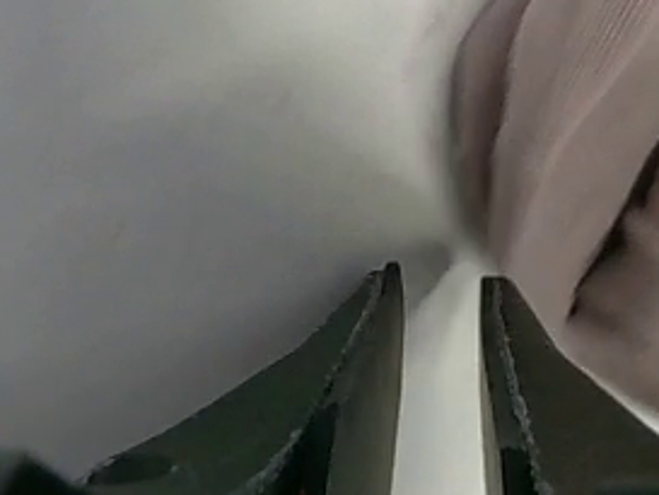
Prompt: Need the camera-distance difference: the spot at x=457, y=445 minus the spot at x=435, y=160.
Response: 2.6 cm

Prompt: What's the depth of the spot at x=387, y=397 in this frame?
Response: 12.2 cm

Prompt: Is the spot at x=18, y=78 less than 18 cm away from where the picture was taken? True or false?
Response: true

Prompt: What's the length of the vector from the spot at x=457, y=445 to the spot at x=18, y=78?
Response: 10.7 cm

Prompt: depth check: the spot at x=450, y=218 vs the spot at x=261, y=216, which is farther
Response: the spot at x=450, y=218

